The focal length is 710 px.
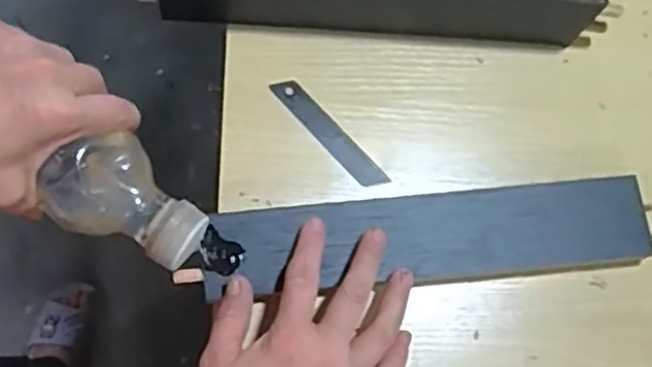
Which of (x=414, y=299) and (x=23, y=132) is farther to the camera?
(x=414, y=299)

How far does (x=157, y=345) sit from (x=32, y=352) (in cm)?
23.1

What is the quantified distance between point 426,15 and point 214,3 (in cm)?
14.3

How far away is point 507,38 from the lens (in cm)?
52.8

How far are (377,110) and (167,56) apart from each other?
3.282ft

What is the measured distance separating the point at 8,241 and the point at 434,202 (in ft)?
3.486

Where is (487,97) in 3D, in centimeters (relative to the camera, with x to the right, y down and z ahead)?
(11.0, -5.8, 51.8)

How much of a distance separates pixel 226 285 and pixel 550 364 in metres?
0.211

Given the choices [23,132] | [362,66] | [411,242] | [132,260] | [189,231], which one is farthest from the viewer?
[132,260]

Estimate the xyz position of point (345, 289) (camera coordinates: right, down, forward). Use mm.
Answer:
(11, 63, 422)

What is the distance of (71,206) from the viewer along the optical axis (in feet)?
1.317

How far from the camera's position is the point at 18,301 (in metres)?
1.248

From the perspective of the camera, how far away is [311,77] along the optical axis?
0.501 meters

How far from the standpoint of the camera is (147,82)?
140.8 cm

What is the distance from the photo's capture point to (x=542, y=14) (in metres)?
0.500

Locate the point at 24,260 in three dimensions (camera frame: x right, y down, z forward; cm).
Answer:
(-57.2, 14.4, 128.0)

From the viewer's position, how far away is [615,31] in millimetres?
545

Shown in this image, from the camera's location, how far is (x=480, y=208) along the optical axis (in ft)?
1.542

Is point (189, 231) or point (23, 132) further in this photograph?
point (189, 231)

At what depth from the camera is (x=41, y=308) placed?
1214 mm

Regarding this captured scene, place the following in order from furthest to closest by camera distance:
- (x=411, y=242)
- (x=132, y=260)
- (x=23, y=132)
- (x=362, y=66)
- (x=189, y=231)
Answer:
(x=132, y=260), (x=362, y=66), (x=411, y=242), (x=189, y=231), (x=23, y=132)

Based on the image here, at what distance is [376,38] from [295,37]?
57mm

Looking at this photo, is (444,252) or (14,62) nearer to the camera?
(14,62)
